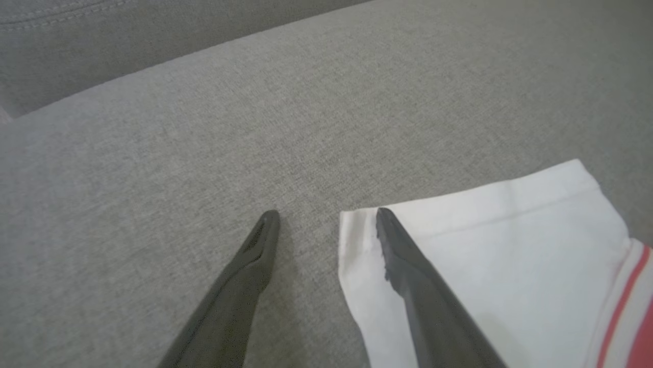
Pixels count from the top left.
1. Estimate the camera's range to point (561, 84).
0.166 m
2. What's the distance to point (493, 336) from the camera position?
0.095 m
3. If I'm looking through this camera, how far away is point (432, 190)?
0.118 m
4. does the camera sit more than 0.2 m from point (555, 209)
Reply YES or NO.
NO
